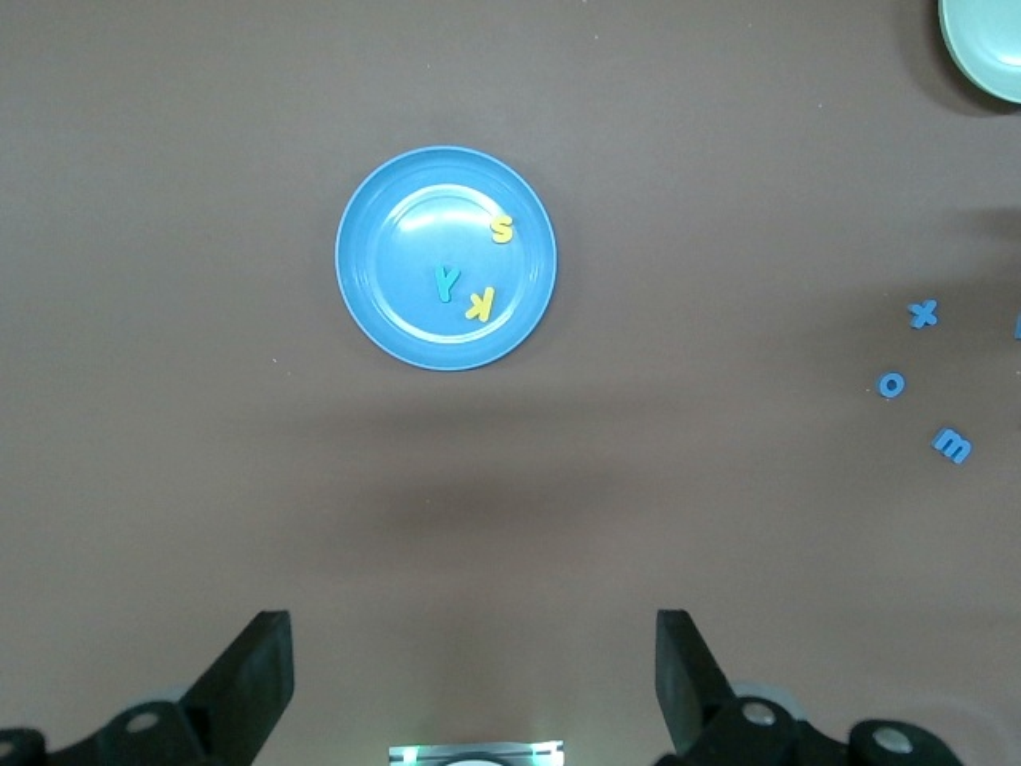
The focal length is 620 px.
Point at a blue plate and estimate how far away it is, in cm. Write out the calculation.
Pixel: (444, 235)
Edges: (446, 147), (446, 369)
Apparent span = 369 − 147 = 222 px
Real span ≈ 19.8 cm
Depth = focal length × real span / apparent span = 620 × 19.8 / 222 = 55.3 cm
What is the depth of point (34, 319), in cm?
57.5
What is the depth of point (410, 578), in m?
0.642
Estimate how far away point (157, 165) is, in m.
0.551
